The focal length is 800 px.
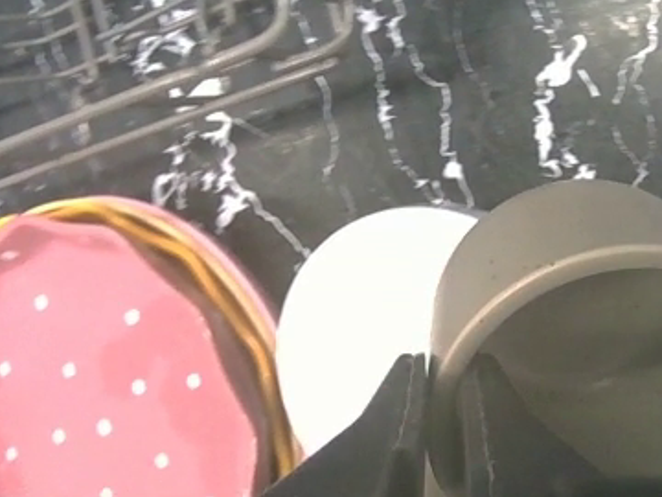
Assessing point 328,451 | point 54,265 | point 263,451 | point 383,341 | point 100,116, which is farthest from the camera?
point 100,116

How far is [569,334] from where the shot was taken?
0.175m

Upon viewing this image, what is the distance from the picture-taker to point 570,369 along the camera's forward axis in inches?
6.96

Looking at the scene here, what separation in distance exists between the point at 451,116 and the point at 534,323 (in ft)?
0.506

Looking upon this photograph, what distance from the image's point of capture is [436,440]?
12.9 cm

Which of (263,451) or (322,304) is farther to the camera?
(263,451)

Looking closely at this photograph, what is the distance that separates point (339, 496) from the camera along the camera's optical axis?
0.081m

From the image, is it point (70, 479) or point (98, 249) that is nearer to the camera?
point (98, 249)

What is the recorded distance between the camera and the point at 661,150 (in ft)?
0.897

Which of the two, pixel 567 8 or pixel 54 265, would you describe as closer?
pixel 567 8

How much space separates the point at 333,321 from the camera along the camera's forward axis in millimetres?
281

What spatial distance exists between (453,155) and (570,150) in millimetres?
48

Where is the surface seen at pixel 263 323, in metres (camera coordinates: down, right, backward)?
(0.031, -0.026, -0.338)

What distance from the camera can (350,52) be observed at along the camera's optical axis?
33.2 cm

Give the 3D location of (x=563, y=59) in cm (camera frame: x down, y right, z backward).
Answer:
(-7.0, 8.6, -28.6)

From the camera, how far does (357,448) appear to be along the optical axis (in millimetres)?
96

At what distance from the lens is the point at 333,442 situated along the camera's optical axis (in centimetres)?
9.9

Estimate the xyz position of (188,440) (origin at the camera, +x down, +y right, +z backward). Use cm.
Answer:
(8.1, -5.8, -34.6)

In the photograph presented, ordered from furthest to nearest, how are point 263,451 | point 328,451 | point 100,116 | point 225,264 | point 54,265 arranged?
1. point 100,116
2. point 54,265
3. point 225,264
4. point 263,451
5. point 328,451

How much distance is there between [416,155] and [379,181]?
0.020 meters

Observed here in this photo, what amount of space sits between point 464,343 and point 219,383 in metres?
0.213

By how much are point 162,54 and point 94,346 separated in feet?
0.443

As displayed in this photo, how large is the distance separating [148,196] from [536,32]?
8.07 inches
